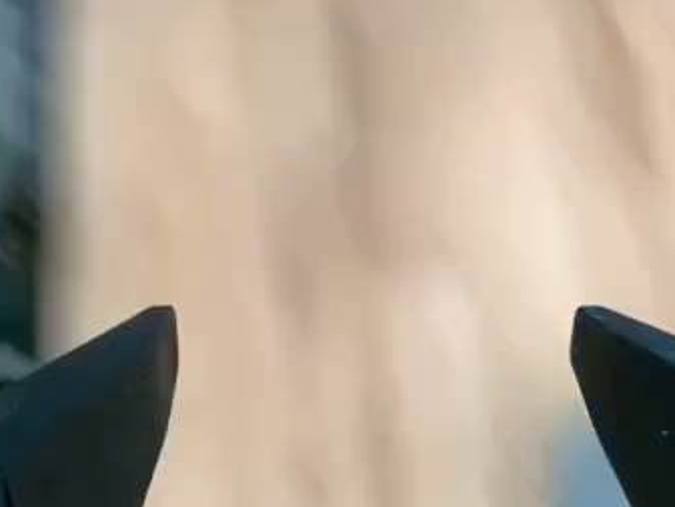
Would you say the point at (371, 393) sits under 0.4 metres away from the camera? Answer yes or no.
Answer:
Yes.
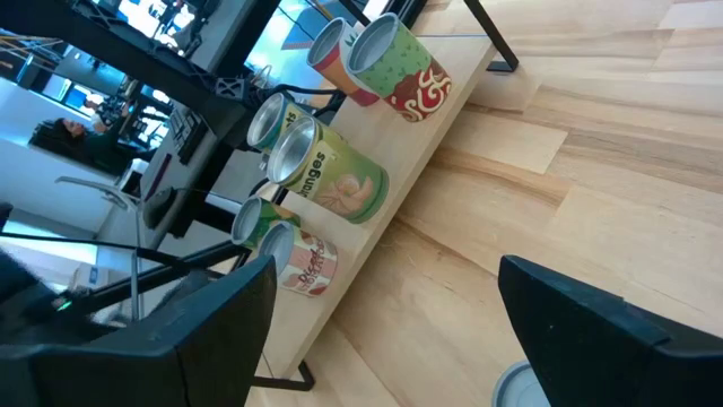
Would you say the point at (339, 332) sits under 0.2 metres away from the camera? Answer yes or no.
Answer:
No.
